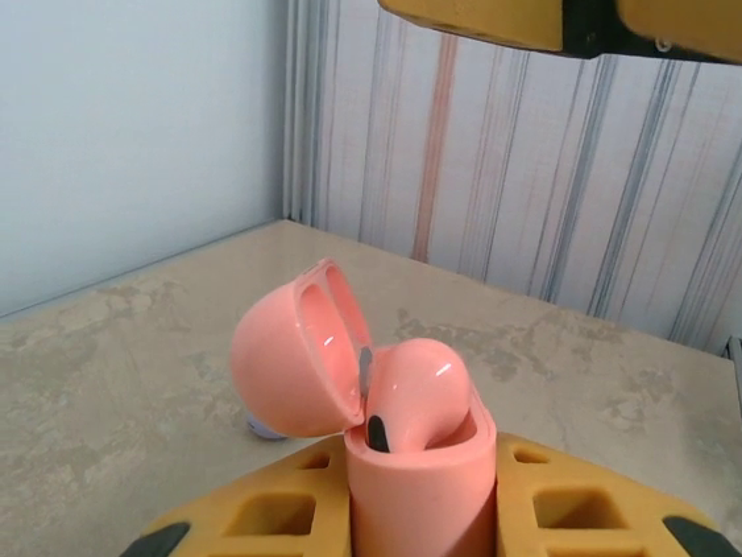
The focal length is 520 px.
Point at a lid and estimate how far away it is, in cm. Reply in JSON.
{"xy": [299, 346], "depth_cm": 6.3}
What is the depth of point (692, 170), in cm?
66.4
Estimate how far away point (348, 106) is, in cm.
85.4
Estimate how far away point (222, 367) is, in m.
0.51
